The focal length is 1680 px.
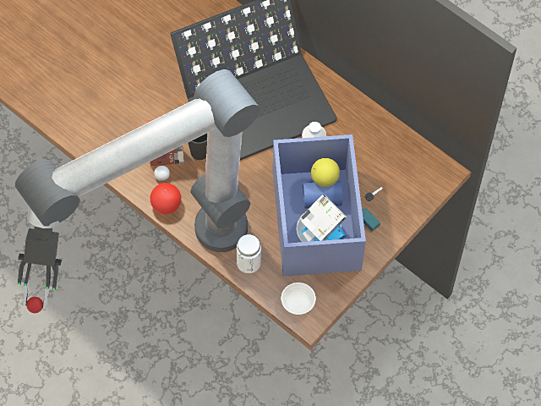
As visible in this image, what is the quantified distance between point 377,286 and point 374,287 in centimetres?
1.1

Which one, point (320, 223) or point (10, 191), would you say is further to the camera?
point (10, 191)

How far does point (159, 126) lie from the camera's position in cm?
374.9

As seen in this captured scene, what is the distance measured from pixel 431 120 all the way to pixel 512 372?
40.06 inches

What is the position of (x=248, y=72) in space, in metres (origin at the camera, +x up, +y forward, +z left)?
(0.349, 4.494, 0.060)

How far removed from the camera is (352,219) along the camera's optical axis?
4281 millimetres

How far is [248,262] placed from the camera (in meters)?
4.182

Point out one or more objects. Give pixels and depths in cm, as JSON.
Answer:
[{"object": "laptop", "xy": [259, 66], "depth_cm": 449.7}, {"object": "ball", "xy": [161, 172], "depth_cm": 433.0}]

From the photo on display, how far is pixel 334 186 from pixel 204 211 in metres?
0.336

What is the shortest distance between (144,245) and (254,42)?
102.5 cm

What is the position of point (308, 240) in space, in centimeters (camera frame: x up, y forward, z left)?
(-9.4, 421.8, -9.7)

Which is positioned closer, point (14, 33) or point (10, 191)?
point (14, 33)

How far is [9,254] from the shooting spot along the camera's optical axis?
17.120 ft

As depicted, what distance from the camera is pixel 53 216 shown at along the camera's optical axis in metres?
3.793

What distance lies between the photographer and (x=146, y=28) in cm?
457.7

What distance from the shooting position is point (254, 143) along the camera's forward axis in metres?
4.403

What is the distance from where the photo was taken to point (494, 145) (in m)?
5.416

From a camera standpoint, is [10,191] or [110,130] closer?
[110,130]
